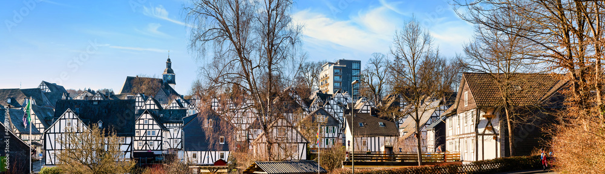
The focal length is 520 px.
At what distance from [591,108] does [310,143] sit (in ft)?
112

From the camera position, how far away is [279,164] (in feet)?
85.4

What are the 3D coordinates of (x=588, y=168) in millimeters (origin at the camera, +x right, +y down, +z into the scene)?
(8778, 2499, 16109)

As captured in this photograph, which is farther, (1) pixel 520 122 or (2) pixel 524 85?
(1) pixel 520 122

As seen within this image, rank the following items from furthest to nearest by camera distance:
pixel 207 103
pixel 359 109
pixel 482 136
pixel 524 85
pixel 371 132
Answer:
pixel 359 109
pixel 371 132
pixel 482 136
pixel 207 103
pixel 524 85

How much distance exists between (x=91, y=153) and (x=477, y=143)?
2684 centimetres

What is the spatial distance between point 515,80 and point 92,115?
53314 millimetres

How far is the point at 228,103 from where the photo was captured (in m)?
27.6

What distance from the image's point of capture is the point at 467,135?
37219 millimetres

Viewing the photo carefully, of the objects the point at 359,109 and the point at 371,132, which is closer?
the point at 371,132

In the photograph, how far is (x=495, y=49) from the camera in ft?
66.1

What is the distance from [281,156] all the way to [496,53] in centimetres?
1492

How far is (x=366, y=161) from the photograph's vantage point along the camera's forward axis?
3691 centimetres

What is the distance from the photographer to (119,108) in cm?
6419

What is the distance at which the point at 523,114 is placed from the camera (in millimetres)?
29938

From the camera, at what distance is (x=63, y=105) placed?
6600 centimetres

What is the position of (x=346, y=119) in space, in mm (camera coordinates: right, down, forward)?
(5144, 3814, 60688)

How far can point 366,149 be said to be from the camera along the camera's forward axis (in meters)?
57.7

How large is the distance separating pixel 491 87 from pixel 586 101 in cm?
1639

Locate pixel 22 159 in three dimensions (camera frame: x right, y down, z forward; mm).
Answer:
(-26200, 6826, 49125)

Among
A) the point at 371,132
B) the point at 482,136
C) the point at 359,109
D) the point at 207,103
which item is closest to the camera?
the point at 207,103

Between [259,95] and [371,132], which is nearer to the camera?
[259,95]

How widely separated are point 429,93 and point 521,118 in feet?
17.6
